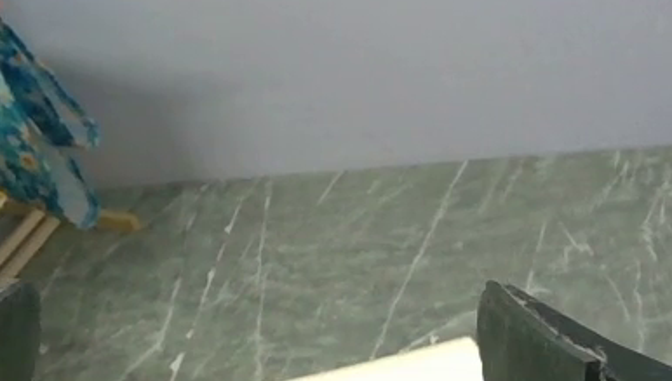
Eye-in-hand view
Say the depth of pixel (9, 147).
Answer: 76.6 cm.
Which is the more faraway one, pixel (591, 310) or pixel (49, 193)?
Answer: Pixel (49, 193).
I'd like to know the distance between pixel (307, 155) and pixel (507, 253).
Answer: 28.6 cm.
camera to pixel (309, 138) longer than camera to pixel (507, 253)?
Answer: Yes.
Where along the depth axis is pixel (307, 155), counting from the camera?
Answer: 93.2 cm.
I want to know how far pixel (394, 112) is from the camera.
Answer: 86.2 cm.
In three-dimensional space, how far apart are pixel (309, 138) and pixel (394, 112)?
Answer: 11.3 cm.
